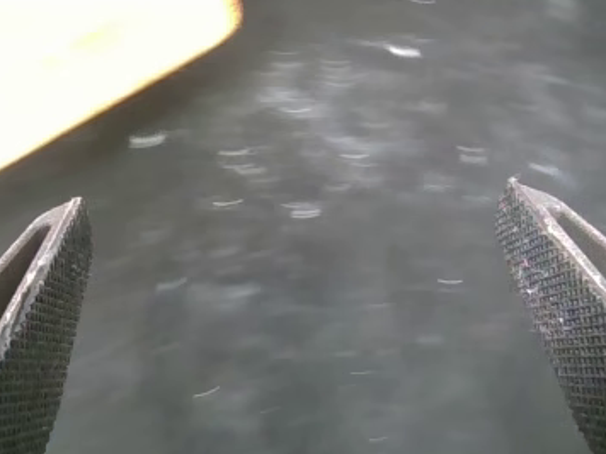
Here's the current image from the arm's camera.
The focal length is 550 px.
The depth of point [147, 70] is 290 mm.
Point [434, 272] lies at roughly 289 mm from the camera.
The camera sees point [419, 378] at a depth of 268 mm.
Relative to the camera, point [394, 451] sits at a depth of 253 mm.
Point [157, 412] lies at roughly 237 mm from the camera.
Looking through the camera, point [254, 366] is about 253 mm away.
